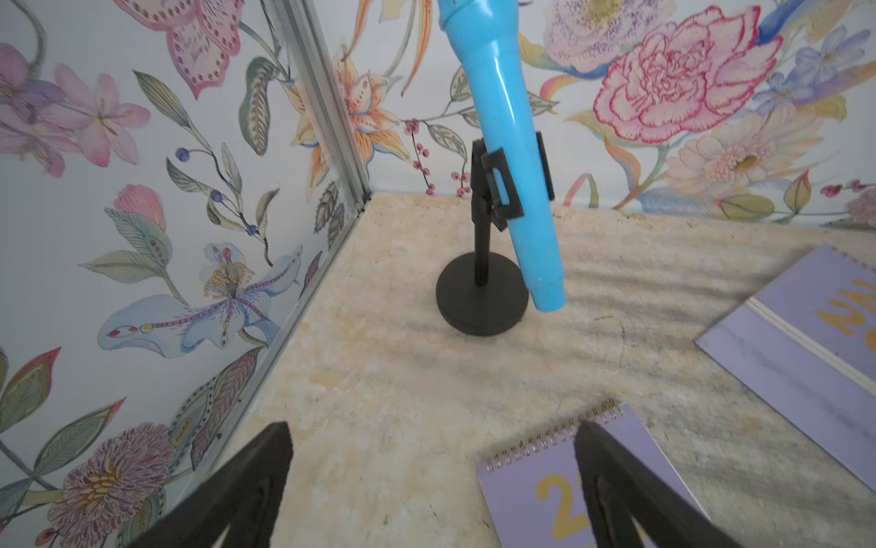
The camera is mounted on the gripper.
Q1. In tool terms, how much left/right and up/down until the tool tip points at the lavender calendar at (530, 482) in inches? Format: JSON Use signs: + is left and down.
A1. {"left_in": -3.0, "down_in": 6.5}

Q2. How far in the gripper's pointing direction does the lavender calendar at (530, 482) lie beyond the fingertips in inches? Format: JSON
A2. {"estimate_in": 3.3}

